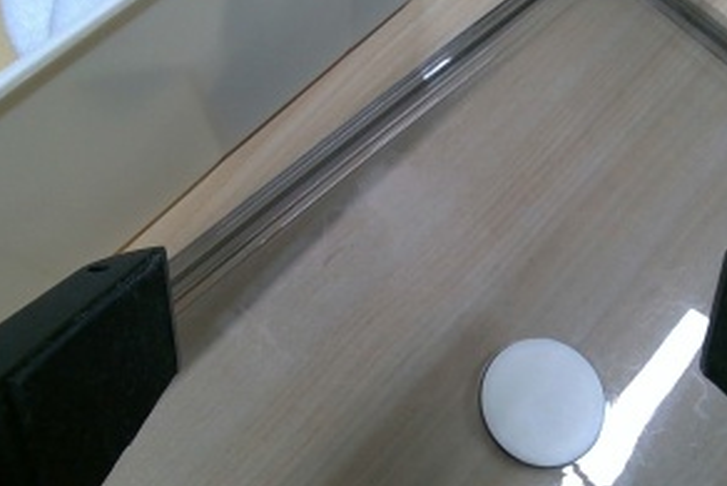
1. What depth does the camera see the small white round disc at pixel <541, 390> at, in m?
Approximately 0.154 m.
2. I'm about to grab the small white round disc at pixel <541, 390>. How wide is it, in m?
Approximately 0.035 m.
